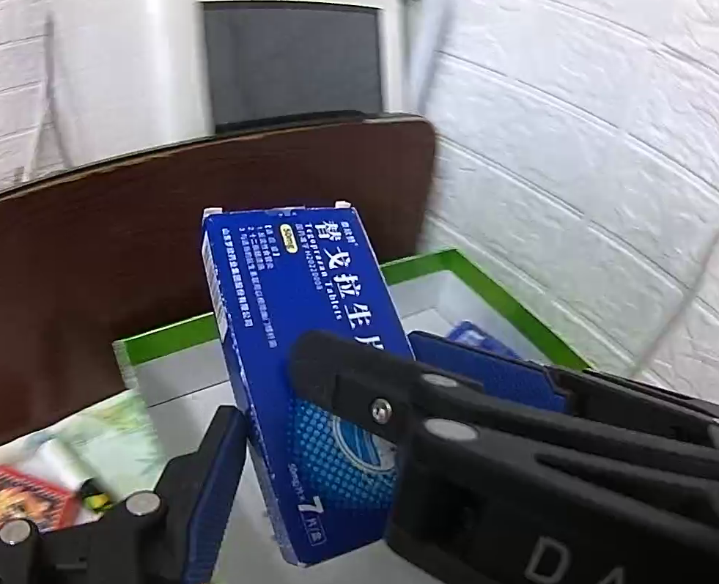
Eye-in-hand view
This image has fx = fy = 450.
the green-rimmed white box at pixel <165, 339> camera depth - 0.25 m
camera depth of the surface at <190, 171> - 0.22 m
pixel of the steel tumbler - steel tumbler not visible
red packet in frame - yes
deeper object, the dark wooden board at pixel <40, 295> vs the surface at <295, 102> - the surface at <295, 102>
